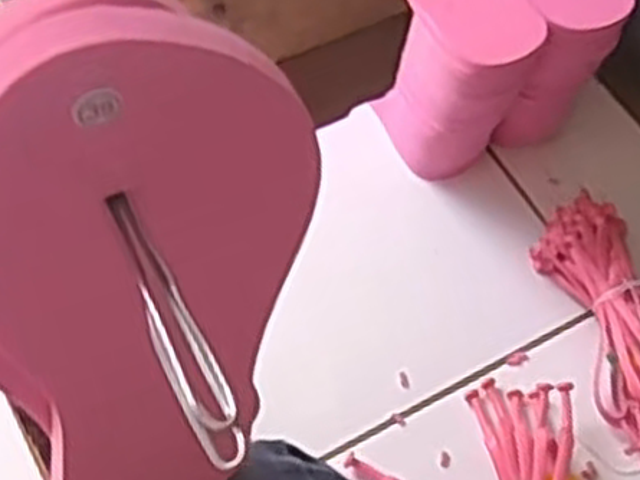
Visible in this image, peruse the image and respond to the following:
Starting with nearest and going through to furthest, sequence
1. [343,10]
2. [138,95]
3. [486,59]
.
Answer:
1. [138,95]
2. [343,10]
3. [486,59]

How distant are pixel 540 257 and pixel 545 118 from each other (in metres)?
0.122

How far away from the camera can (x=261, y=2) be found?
28.6 cm

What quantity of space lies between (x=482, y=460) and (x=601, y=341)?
0.137 metres

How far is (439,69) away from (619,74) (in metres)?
0.242

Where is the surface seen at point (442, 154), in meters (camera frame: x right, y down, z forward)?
(0.105, -0.073, 0.885)

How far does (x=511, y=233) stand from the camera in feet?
3.022

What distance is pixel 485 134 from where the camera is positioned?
2.857ft

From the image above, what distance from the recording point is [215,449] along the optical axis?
0.702 ft

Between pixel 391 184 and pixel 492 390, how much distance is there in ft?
0.734

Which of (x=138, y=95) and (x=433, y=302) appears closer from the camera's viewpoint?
(x=138, y=95)

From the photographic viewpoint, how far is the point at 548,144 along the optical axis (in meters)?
0.950

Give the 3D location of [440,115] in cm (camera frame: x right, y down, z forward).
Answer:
(9.6, -9.9, 82.1)

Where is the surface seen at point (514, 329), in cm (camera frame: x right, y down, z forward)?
(17.2, 7.9, 92.0)

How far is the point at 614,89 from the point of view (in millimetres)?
958

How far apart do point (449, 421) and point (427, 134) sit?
240mm

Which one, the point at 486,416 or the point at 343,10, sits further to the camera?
the point at 486,416

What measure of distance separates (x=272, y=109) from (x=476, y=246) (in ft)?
2.265

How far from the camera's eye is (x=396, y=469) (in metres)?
0.790

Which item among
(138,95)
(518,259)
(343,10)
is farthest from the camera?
(518,259)

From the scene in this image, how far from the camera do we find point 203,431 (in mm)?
215

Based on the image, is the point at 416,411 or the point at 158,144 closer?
the point at 158,144

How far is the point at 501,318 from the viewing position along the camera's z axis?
3.033 feet
